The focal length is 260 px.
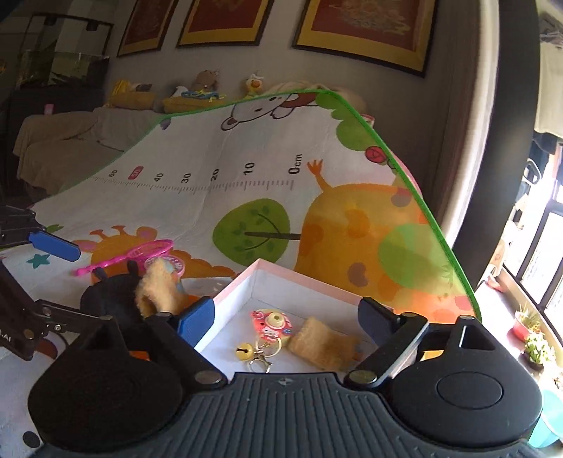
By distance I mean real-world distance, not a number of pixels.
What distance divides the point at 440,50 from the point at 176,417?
4.846 feet

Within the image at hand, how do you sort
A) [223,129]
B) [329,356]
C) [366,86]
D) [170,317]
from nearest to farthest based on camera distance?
[170,317] → [329,356] → [223,129] → [366,86]

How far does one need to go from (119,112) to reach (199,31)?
0.808 meters

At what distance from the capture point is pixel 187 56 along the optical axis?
137.4cm

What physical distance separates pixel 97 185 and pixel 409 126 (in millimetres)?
1281

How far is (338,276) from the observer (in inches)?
16.06

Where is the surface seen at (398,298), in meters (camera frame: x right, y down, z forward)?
(0.175, 0.094, 0.372)

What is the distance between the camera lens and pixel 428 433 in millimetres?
35

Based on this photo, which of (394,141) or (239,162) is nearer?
(239,162)

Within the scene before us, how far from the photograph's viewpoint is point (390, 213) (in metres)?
0.415

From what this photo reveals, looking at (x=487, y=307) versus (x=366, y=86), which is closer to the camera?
(x=366, y=86)

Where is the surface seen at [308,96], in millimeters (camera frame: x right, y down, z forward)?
(56, -347, 577)

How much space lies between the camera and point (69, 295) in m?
0.251

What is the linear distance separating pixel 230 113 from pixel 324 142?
33.0 centimetres

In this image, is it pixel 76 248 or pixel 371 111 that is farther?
pixel 371 111

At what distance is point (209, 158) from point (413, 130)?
94.9 centimetres

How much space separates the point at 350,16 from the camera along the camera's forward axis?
975mm

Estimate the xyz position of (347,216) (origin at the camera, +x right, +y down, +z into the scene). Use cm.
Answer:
(10.4, -3.6, 43.2)

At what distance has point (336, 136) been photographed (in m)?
0.489

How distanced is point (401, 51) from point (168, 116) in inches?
43.55

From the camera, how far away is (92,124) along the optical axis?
154.4cm

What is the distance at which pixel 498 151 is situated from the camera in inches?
26.54

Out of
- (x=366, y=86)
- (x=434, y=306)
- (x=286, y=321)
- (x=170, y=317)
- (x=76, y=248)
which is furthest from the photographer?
(x=366, y=86)
